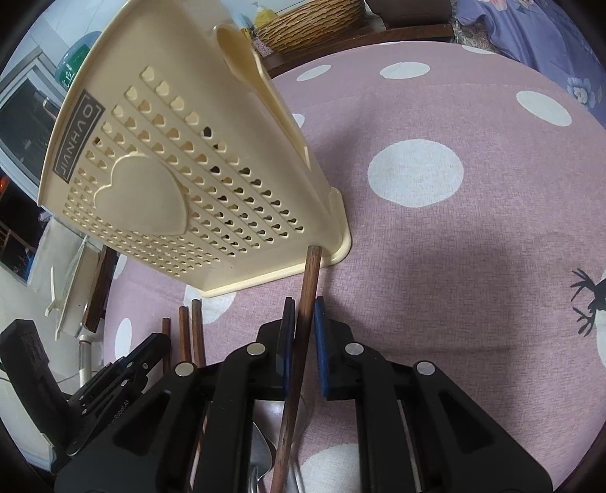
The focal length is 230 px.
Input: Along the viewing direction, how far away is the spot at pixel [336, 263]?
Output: approx. 14.0cm
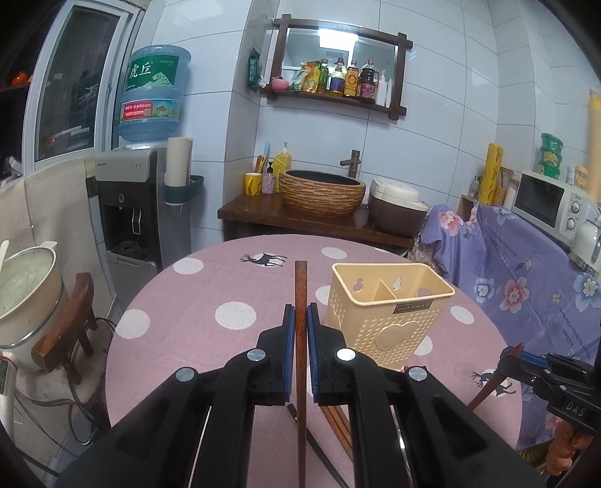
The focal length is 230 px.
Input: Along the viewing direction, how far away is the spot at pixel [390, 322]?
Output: approx. 21.8cm
